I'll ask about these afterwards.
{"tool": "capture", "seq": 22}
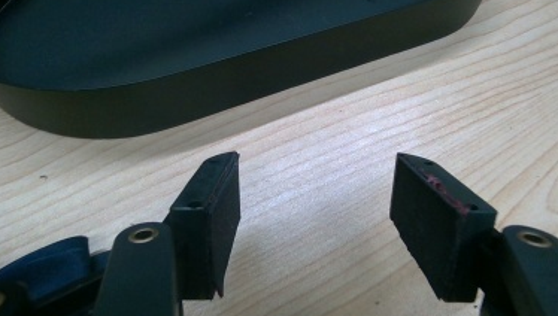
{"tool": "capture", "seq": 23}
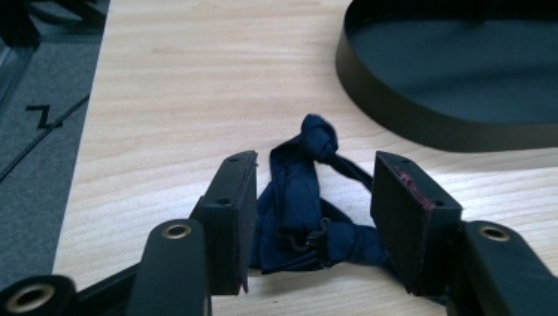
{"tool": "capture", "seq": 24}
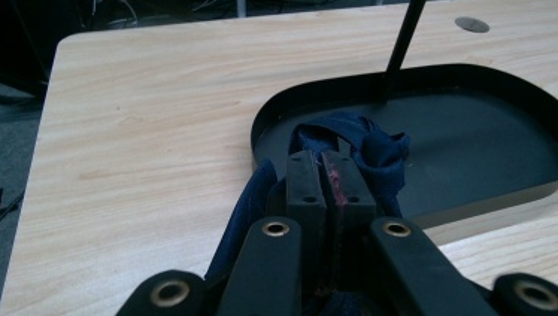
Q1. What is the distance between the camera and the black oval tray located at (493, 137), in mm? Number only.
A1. 305

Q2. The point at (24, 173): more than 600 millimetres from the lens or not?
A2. yes

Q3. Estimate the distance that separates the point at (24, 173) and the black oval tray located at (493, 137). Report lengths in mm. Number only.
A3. 1201

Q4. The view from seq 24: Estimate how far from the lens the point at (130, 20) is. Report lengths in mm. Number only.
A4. 1635

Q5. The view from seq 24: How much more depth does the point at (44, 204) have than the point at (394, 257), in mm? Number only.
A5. 174

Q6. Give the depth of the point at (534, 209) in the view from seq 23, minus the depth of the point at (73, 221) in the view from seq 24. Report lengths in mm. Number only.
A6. -47

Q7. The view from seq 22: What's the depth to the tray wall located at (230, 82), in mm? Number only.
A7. 133

